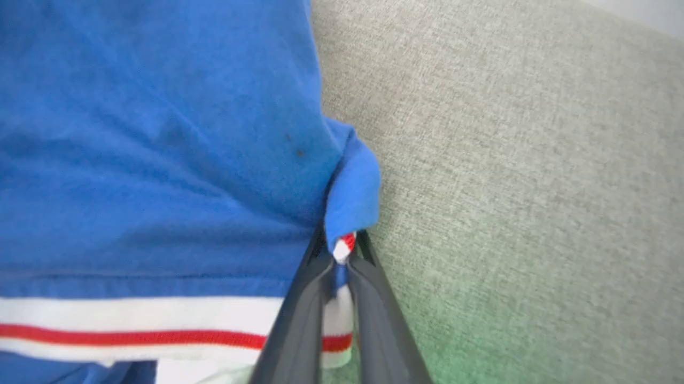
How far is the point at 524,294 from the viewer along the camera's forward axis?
9.7cm

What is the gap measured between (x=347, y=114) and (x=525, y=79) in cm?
8.9

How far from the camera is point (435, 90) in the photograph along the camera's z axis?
125 mm

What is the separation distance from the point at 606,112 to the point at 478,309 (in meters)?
0.114

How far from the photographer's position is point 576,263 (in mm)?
101

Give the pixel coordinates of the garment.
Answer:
(160,149)

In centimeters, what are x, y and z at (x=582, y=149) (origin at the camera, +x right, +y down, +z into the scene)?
(11.0, -1.9, 11.5)

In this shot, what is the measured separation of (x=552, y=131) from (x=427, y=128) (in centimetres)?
5.8

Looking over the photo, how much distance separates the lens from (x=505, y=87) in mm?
125

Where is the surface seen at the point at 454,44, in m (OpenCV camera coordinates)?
(0.059, -0.075, 0.134)

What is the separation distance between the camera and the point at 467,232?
105 mm

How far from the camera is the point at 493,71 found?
0.421ft

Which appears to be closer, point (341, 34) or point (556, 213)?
point (556, 213)

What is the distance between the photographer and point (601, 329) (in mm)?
93

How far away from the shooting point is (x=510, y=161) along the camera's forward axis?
0.372 ft

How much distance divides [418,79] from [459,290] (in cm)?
9.6

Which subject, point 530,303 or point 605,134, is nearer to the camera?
point 530,303
